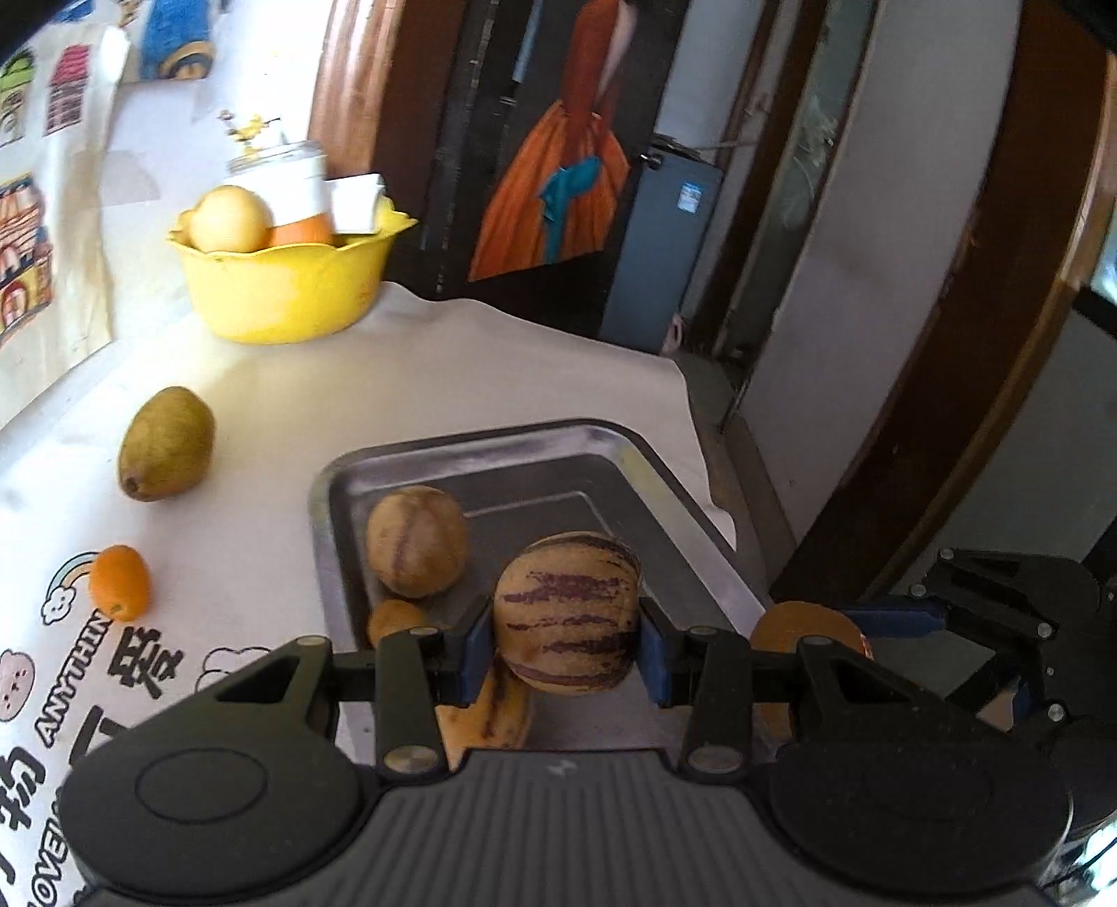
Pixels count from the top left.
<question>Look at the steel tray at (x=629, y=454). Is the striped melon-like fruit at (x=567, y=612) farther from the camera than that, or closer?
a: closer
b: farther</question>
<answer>a: closer</answer>
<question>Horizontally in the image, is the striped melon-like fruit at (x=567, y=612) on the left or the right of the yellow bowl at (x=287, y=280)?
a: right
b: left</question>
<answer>a: right</answer>
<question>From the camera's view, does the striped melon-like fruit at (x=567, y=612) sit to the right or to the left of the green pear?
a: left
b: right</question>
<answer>b: right</answer>
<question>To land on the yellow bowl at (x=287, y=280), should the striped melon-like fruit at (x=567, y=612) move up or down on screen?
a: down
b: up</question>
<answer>b: up</answer>
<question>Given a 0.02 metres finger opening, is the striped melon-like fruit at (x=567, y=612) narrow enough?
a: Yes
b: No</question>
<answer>b: No</answer>
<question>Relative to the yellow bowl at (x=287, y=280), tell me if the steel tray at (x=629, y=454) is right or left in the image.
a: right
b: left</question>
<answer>a: right</answer>
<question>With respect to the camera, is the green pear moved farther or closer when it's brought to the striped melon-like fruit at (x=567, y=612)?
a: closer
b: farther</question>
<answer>a: closer</answer>
